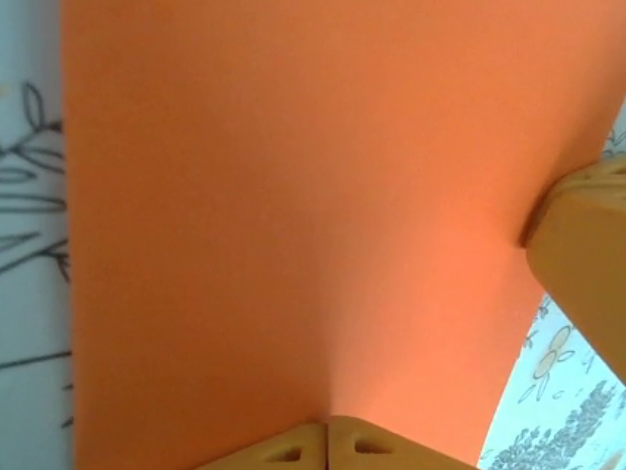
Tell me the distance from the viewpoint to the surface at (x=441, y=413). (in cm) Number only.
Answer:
11.9
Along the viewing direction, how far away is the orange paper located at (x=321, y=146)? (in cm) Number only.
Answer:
6.3
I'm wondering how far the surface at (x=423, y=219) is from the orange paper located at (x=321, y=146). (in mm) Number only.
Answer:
25
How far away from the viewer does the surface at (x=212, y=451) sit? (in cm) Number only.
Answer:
7.6
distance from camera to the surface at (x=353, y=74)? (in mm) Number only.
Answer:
61
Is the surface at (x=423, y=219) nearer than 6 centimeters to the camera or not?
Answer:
No.
